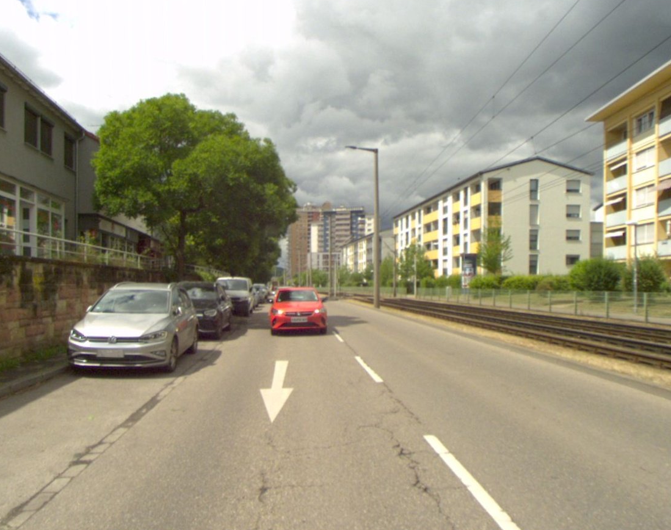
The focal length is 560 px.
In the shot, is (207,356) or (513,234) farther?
(513,234)

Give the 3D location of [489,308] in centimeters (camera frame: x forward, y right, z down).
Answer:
(3273, 874, 261)

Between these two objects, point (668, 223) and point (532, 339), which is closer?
point (532, 339)

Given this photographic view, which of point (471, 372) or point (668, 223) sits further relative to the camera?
point (668, 223)

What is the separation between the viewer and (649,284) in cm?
2684

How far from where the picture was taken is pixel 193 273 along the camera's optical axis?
2746 centimetres

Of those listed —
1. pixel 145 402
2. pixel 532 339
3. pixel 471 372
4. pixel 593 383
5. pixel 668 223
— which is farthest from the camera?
pixel 668 223

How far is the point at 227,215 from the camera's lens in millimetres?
18756

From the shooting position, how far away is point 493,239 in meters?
54.8

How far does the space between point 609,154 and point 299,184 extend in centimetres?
2682

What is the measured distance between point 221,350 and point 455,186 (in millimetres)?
61432

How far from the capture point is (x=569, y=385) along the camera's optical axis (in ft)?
27.3

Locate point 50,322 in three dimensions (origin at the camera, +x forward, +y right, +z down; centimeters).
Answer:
(1045, -558, 113)

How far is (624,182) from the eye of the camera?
43.6m

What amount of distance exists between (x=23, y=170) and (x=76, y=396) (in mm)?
12907

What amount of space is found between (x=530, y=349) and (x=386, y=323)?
26.7ft

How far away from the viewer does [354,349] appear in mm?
13151

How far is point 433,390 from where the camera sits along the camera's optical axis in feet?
26.9

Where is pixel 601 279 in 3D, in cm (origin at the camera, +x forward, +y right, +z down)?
(3131, 1435, 87)

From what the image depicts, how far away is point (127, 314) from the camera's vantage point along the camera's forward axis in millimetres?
11092

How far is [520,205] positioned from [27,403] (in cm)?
6034

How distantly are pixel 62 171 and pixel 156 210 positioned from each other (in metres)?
5.86

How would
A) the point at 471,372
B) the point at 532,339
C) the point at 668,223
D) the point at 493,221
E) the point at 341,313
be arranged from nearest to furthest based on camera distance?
the point at 471,372 → the point at 532,339 → the point at 341,313 → the point at 668,223 → the point at 493,221
